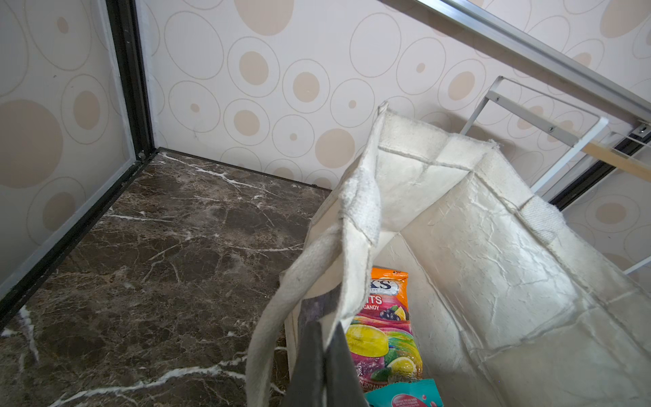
The bag at pixel column 493, row 267 is how far from the camera? Round it.
In camera coordinates, the bag at pixel column 493, row 267 has a depth of 0.25 m.
Give a pixel on the teal packet, and its distance along the optical axis in metres.
column 405, row 394, 0.21 m
